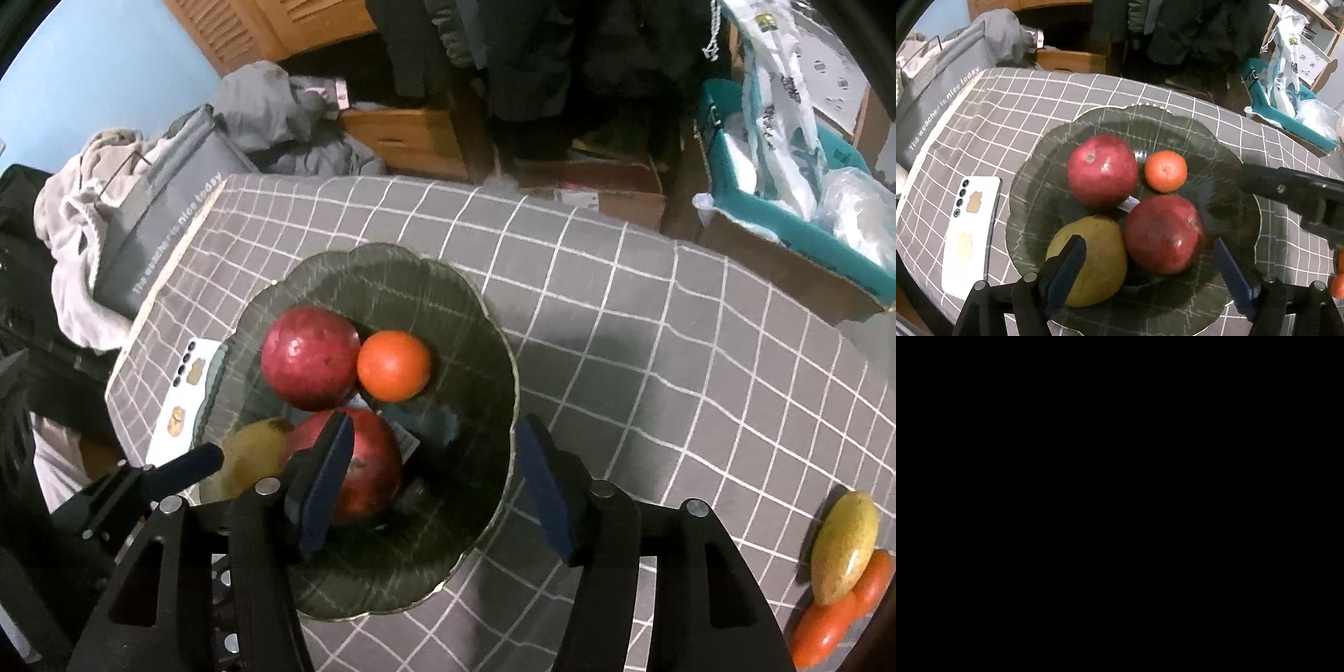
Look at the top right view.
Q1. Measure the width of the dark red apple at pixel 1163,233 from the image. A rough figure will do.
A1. 6 centimeters.

